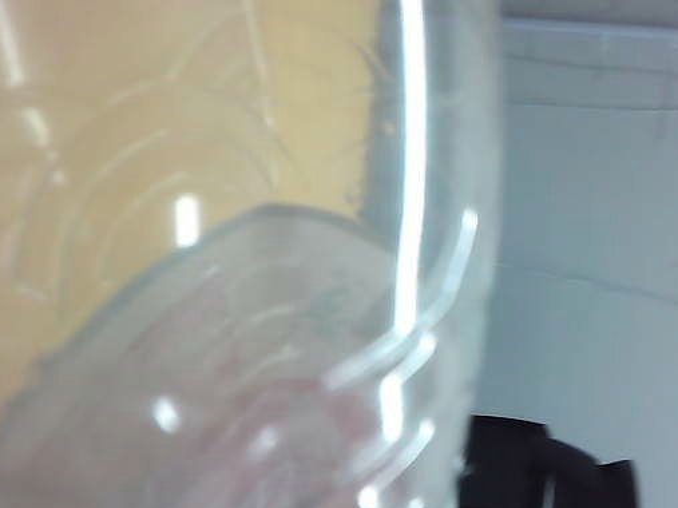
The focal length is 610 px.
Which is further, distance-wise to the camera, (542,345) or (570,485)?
(542,345)

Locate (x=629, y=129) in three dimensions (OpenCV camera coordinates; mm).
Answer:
(707, -305, 1489)

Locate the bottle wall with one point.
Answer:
(199,272)

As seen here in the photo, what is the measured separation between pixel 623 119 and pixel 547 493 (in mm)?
905

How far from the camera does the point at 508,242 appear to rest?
1.612 metres

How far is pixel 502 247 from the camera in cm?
161.9

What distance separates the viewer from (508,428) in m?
1.342

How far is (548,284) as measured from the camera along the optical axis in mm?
1595

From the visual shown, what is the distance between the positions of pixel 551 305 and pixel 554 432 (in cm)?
34.8

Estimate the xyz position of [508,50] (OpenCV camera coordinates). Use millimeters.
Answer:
(432, -519, 1552)

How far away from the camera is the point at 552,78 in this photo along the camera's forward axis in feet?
5.014

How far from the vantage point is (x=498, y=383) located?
166.7 cm

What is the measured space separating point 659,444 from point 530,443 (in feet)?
1.776

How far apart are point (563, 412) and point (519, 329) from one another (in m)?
0.248

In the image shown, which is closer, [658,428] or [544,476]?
[544,476]

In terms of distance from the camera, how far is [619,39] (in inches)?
57.81

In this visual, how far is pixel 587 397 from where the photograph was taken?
5.263 ft

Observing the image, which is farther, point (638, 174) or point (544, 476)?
point (638, 174)
